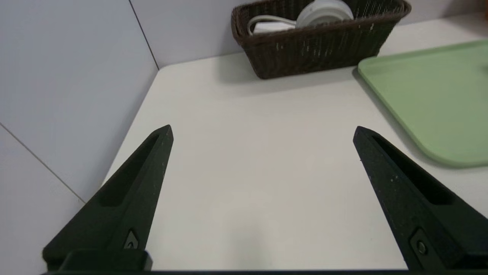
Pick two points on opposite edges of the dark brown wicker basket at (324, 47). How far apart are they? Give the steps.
Actual span ≈ 26.3 cm
Opposite edges: (235, 39), (386, 39)
Span in the image = 386 - 235 = 151 px
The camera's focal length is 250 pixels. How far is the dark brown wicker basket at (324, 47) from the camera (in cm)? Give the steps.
Distance from the camera = focal length * actual span / span in the image = 250 * 26.3 / 151 = 43.5 cm
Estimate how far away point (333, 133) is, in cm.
35.1
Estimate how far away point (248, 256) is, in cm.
24.5
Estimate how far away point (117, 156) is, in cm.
39.9
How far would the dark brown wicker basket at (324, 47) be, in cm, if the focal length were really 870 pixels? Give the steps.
Distance from the camera = focal length * actual span / span in the image = 870 * 26.3 / 151 = 151.5 cm
